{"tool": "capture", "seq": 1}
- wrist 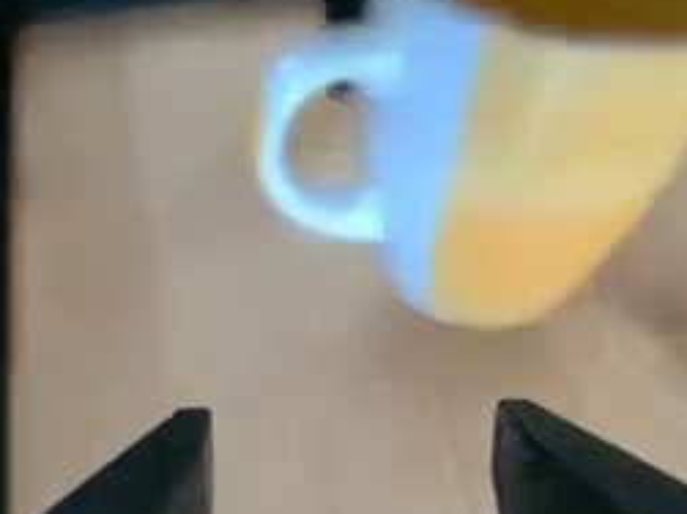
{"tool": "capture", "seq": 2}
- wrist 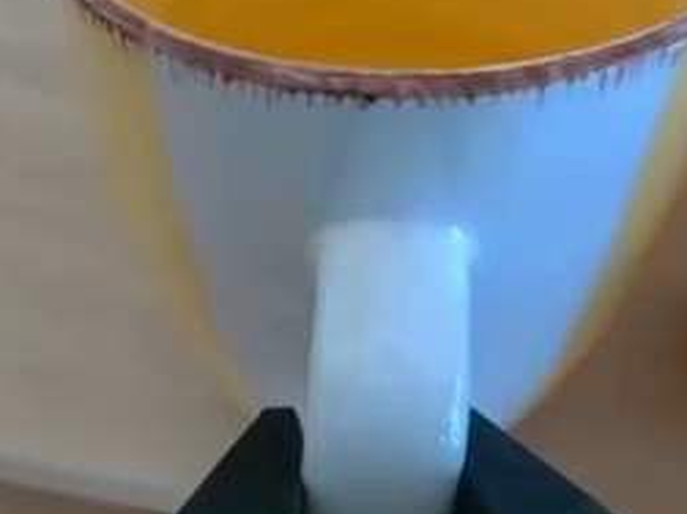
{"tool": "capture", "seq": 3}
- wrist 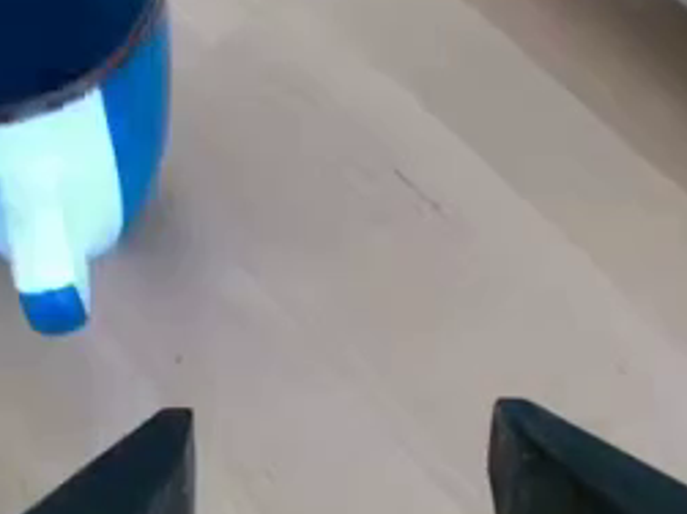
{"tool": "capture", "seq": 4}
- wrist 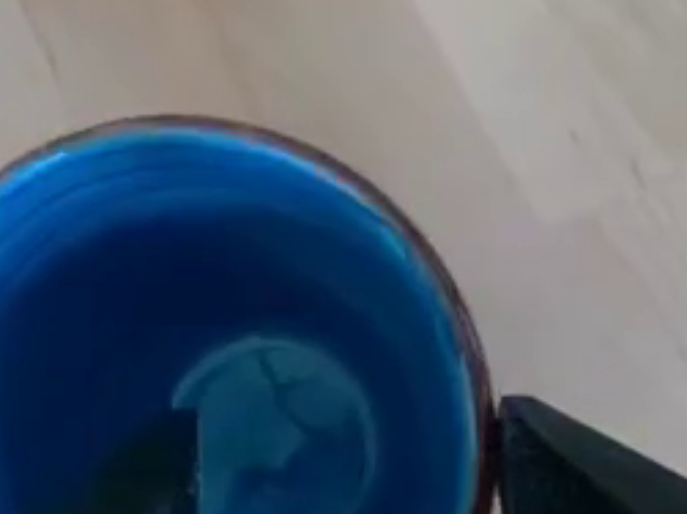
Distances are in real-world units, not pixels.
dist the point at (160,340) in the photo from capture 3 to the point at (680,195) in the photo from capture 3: 7.4 inches.
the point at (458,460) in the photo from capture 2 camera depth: 3.4 inches.
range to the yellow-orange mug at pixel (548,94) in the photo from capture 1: 7.7 inches.
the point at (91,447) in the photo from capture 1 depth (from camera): 10.3 inches.
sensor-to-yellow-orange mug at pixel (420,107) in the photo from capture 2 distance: 3.4 inches.
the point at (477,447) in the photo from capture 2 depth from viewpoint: 3.6 inches.
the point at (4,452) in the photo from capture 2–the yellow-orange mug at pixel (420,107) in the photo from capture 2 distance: 4.8 inches.
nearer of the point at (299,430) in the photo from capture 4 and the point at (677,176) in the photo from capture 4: The point at (299,430) in the photo from capture 4.
